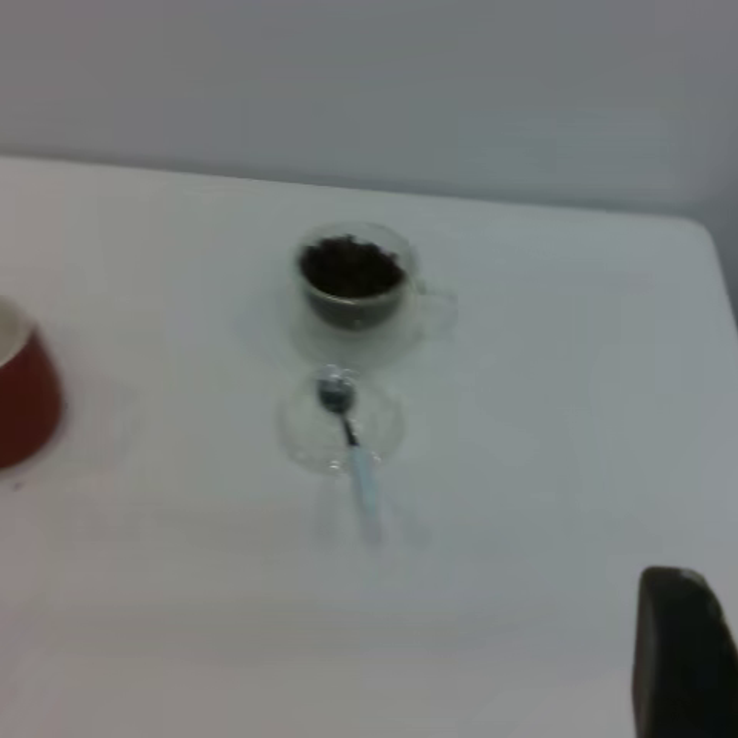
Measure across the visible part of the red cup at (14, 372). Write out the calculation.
Actual size ≈ 10.1 cm
Endpoints: (14, 303), (14, 463)
Apparent size = 463 - 303 = 160 px
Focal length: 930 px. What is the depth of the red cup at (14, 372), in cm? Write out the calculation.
Distance from the camera = focal length · actual size / apparent size = 930 · 10.1 / 160 = 58.7 cm
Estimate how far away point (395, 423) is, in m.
0.655
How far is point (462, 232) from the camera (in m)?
0.794
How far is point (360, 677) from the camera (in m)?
0.531
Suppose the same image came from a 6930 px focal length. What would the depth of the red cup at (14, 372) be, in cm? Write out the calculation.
Distance from the camera = focal length · actual size / apparent size = 6930 · 10.1 / 160 = 437.5 cm
